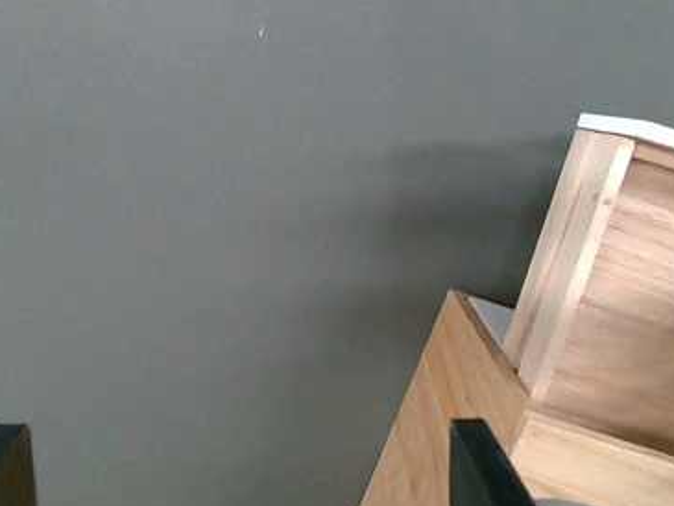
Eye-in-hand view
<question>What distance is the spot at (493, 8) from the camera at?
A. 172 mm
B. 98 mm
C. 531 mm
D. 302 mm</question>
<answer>C.</answer>
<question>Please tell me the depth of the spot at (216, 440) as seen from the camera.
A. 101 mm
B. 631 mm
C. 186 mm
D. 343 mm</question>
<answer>B.</answer>
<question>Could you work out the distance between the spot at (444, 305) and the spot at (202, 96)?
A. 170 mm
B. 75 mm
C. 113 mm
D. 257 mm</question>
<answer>D.</answer>
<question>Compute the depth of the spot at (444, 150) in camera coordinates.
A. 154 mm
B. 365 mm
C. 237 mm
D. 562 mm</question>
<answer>D.</answer>
